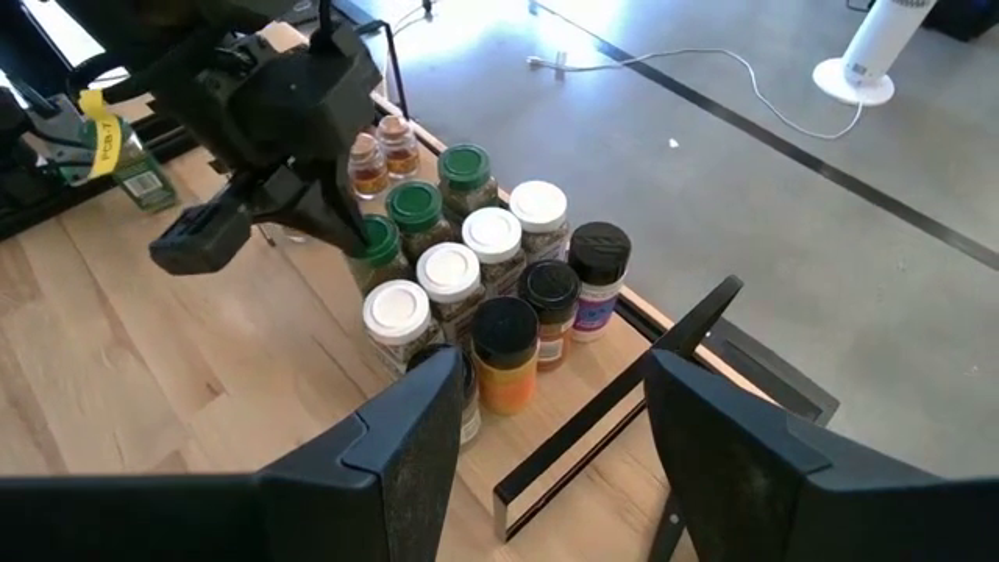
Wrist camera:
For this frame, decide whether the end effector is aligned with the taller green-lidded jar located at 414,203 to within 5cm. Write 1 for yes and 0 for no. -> 0
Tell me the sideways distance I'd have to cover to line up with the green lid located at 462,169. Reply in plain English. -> That's 4.9cm to the left.
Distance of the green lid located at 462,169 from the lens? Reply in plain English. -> I'd estimate 41.4cm.
